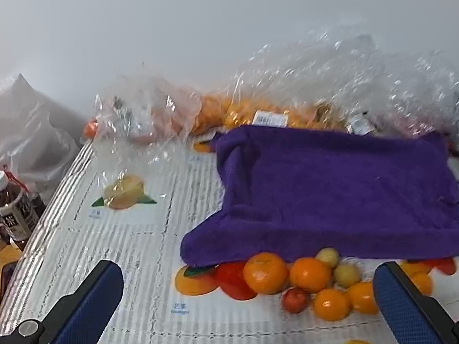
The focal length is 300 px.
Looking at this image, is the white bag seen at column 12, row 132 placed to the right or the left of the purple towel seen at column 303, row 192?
left

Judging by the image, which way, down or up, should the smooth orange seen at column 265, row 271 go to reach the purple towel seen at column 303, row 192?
up

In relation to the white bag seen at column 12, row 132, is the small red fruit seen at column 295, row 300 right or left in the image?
right

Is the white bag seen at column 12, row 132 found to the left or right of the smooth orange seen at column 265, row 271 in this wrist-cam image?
left

